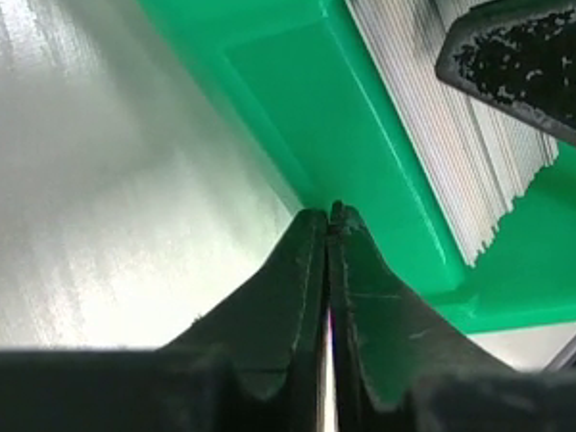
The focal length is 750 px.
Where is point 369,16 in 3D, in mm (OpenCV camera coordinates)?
(13, -31, 115)

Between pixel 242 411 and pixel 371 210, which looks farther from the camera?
pixel 371 210

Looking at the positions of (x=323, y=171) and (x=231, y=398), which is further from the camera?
(x=323, y=171)

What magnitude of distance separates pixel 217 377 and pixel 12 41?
0.105 meters

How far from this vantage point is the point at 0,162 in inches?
5.28

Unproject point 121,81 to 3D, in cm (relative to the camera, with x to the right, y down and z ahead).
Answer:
(-3.2, -2.6, 14.4)

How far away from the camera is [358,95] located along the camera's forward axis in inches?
4.77

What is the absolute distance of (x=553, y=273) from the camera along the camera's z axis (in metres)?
0.171

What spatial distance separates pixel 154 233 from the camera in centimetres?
16.5

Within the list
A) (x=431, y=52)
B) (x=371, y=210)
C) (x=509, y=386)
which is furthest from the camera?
(x=371, y=210)

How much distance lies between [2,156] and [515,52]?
89mm

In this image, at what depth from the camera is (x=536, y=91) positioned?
11.7 centimetres

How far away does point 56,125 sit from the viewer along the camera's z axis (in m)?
0.138

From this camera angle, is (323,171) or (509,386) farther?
(323,171)

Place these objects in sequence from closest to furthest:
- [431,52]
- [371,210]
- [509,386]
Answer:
[509,386]
[431,52]
[371,210]

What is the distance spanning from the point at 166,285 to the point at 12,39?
0.226 feet

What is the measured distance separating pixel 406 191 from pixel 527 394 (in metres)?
0.112

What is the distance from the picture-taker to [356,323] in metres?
0.088

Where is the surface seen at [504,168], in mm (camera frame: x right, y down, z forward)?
(48, -11, 164)

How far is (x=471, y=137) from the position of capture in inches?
5.88

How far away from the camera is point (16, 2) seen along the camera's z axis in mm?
124

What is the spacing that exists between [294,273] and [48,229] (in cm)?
6.3

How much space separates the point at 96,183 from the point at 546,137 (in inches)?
4.04
